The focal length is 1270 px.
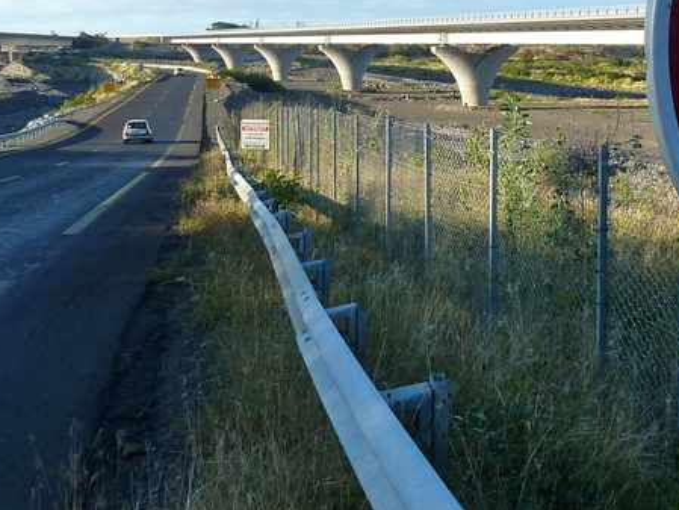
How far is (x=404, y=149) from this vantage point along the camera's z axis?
14550mm

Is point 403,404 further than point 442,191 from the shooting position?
No

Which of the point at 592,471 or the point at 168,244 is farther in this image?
the point at 168,244

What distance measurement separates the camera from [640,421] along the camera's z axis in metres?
5.81

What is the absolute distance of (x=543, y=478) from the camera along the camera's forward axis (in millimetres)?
4560

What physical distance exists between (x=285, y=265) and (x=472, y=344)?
1868mm

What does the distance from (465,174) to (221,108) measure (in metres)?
46.1

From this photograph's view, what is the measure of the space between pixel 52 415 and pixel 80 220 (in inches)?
465

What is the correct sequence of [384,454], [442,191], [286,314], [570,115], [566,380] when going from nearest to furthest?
1. [384,454]
2. [566,380]
3. [286,314]
4. [442,191]
5. [570,115]

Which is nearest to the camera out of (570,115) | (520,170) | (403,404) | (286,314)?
(403,404)

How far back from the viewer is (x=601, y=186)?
6151mm

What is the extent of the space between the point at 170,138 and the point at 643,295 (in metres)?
46.0

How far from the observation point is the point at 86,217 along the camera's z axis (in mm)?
18578

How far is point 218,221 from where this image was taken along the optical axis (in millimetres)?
15733

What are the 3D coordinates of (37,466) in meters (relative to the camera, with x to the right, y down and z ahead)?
(-1.31, 0.92, 5.60)

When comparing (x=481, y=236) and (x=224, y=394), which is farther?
(x=481, y=236)

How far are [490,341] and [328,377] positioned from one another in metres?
1.87

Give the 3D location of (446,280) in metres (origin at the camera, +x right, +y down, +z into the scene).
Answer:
(0.83, 0.20, 9.78)

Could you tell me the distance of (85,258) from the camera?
1352 centimetres

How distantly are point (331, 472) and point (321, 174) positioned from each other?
15843 millimetres

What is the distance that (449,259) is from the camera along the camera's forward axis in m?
10.2

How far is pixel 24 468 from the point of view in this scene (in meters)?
5.60

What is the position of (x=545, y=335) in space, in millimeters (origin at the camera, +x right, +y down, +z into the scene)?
(1215, 474, 7453)
